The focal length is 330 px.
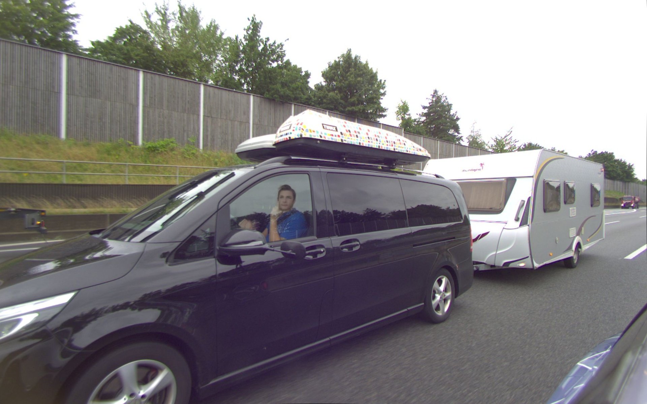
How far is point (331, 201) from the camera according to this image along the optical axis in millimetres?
2811

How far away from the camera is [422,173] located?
420 cm

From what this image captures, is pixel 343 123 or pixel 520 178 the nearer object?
pixel 343 123

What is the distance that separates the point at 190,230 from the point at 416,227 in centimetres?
234

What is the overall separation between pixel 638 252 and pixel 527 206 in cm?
689

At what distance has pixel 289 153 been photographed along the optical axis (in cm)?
413

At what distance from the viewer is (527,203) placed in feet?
19.2

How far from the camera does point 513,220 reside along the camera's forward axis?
6.02 meters

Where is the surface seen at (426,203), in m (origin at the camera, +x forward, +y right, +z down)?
(3.95, 1.26, 0.06)

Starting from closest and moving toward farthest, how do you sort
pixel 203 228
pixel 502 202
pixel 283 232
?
pixel 203 228
pixel 283 232
pixel 502 202

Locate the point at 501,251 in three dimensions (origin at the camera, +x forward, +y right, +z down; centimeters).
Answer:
(611, 333, 94)

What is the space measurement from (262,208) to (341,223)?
2.81 ft

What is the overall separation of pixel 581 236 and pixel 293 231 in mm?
7130

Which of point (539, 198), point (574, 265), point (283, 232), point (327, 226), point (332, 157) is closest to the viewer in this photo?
point (327, 226)

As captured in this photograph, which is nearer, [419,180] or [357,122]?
[357,122]

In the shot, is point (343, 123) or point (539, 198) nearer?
point (343, 123)

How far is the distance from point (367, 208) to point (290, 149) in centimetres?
137

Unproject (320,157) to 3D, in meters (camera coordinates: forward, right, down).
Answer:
(3.82, 0.01, -0.44)

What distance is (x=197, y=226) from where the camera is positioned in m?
3.15

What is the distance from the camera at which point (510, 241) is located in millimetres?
5984

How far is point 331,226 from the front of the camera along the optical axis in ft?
11.0

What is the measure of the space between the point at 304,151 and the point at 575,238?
263 inches

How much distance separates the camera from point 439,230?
4.08 meters
